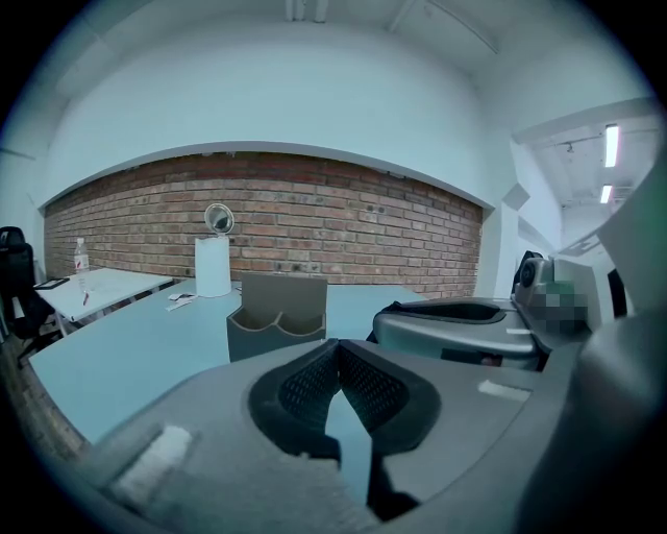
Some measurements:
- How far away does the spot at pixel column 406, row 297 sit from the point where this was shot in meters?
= 0.680
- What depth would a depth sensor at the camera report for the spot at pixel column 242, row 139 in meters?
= 0.512
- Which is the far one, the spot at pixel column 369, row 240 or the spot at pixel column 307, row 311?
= spot at pixel column 369, row 240
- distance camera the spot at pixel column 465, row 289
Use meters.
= 1.080
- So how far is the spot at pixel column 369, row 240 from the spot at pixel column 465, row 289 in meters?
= 0.985
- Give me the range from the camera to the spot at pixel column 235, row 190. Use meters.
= 0.653
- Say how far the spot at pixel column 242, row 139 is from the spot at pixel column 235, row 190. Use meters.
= 0.243
